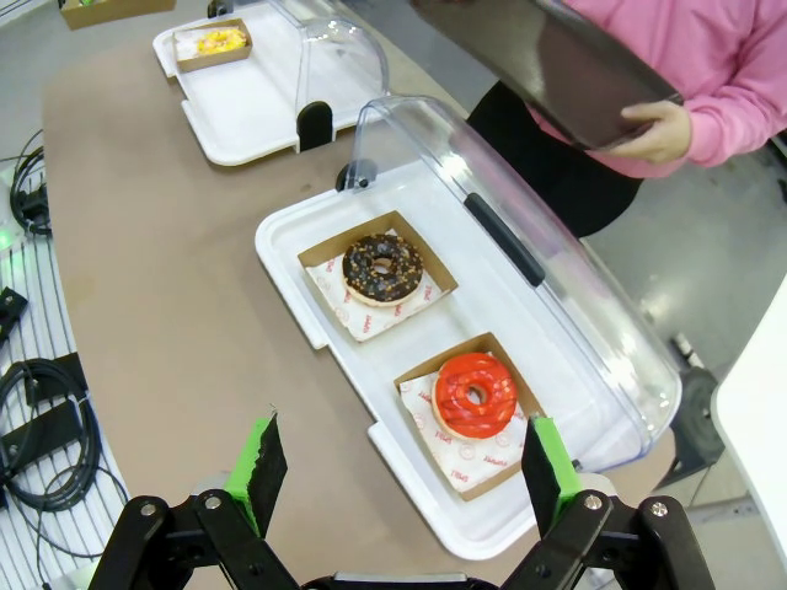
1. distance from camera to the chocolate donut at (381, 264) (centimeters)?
51.0 centimeters
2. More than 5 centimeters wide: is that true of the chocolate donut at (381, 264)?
Yes
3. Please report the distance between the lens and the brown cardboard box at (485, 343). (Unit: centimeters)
48.7 centimeters
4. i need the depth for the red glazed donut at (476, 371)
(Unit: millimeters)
457 millimeters
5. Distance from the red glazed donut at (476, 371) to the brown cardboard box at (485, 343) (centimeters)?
4.3 centimeters
